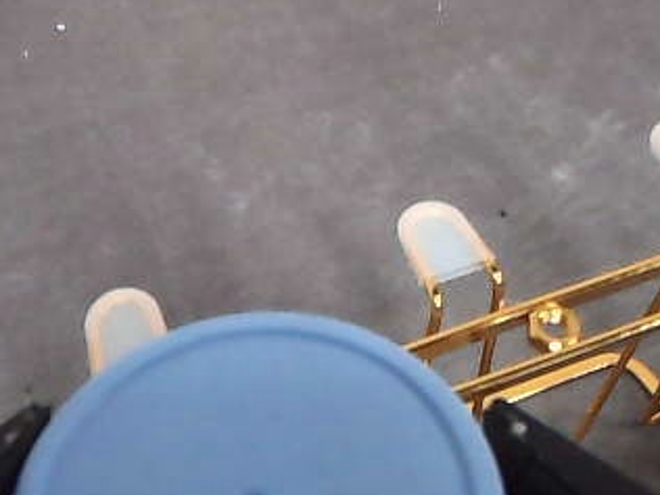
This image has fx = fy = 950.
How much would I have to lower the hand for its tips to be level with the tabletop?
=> Roughly 22.9 centimetres.
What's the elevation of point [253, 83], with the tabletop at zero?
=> Roughly 0.0 centimetres.
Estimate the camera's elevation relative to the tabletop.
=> Roughly 34.8 centimetres.
